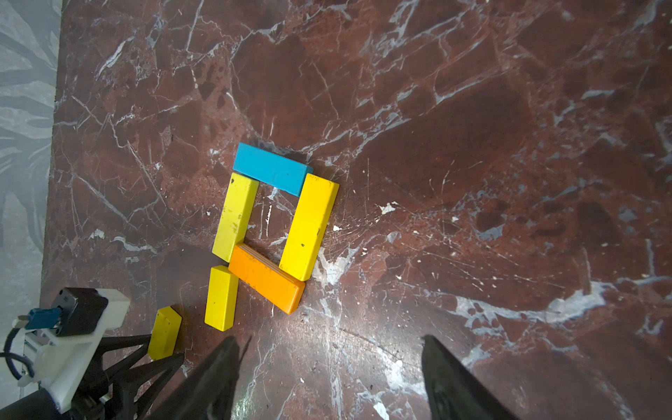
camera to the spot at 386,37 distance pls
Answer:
8.2 inches
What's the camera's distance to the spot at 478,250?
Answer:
6.9 inches
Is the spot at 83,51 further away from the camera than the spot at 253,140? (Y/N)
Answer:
Y
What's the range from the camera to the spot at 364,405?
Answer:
8.2 inches
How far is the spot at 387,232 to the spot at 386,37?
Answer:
6.3 inches
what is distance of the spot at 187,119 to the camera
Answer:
12.4 inches
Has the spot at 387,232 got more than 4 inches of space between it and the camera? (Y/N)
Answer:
Y
